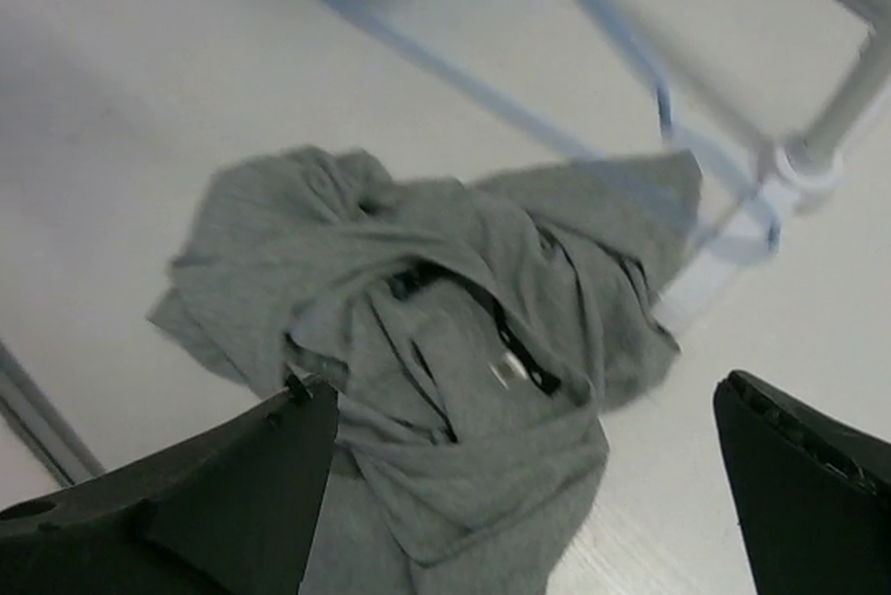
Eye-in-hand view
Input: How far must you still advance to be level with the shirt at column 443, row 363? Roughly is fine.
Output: 5 inches.
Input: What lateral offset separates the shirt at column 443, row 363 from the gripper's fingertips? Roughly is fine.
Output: 2 inches to the left.
